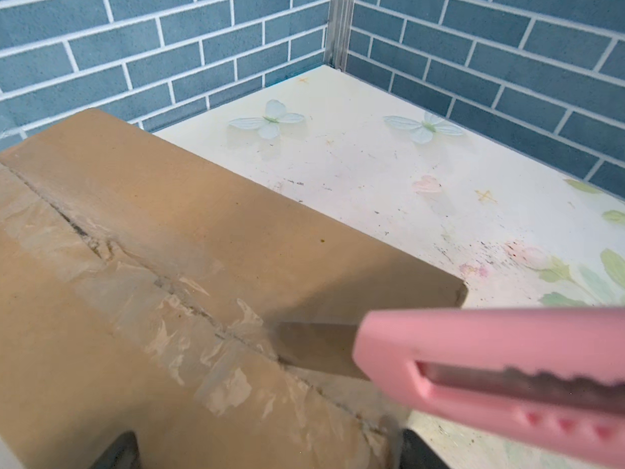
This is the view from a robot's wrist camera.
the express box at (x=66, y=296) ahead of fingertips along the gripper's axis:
2 inches
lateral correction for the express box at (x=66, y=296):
Left
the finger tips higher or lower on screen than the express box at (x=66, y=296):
Lower
